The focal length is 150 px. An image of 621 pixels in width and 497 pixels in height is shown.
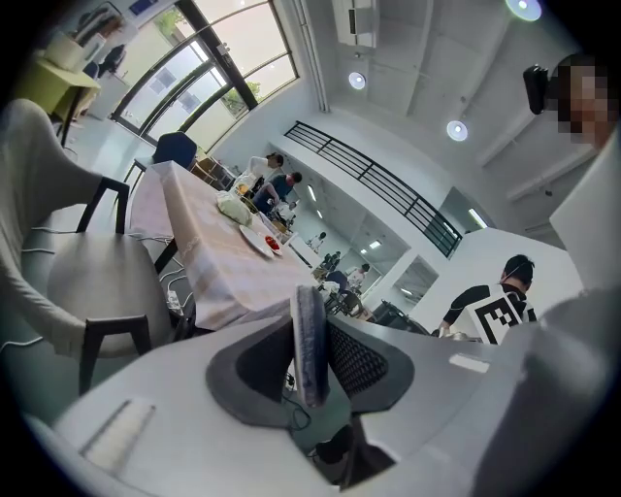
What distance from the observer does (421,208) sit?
3.260m

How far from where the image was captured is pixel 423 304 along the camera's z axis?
2744mm

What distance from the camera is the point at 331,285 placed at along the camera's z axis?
2.707 m

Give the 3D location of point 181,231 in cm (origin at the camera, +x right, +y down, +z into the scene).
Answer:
(-30.3, -3.7, 28.1)

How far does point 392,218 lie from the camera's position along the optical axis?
10.763 feet

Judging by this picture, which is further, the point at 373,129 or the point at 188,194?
the point at 373,129

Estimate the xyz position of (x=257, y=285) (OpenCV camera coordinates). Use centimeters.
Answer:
(-11.7, 8.6, 30.9)

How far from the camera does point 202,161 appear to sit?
2609 millimetres

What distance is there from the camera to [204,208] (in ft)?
1.290

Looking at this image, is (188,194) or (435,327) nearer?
(188,194)

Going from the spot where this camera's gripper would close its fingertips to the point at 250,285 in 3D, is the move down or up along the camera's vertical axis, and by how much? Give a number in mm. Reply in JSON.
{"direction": "down", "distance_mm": 28}

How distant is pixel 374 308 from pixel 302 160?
4332 millimetres

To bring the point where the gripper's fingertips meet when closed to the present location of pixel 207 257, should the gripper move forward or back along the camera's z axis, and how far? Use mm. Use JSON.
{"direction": "forward", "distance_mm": 141}

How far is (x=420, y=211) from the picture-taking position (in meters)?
3.290

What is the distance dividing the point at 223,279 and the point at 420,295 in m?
5.489

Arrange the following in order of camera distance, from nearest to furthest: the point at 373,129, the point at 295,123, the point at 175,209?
the point at 175,209 < the point at 373,129 < the point at 295,123

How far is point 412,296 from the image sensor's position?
160.81 inches

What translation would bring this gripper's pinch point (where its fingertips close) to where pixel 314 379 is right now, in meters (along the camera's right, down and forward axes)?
(-0.005, 0.033, -0.033)

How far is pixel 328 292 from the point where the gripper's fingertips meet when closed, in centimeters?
266.0

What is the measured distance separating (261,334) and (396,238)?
162.50 inches

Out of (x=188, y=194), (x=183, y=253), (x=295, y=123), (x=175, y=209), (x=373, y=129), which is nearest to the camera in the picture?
(x=183, y=253)

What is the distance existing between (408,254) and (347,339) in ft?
12.618

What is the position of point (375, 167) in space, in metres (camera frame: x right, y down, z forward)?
(1.816, -2.207, 3.568)

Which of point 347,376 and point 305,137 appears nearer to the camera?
point 347,376

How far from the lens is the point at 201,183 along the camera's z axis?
54.3 centimetres

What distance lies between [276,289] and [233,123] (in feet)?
15.325

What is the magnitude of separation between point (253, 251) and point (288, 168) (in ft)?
17.505
